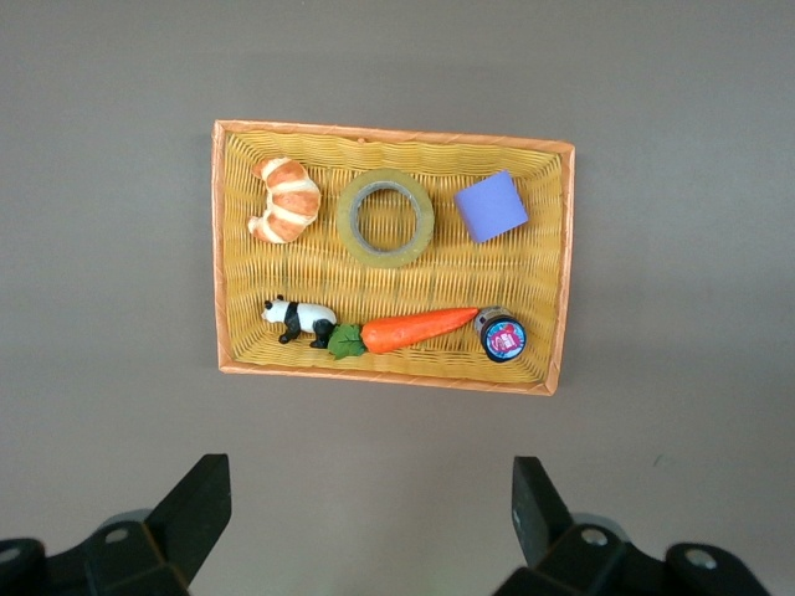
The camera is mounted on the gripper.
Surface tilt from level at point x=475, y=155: 63 degrees
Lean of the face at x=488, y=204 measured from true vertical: 84 degrees
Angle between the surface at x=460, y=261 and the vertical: 88 degrees
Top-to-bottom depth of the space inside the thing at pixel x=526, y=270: 6.0 cm
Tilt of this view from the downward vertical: 8 degrees
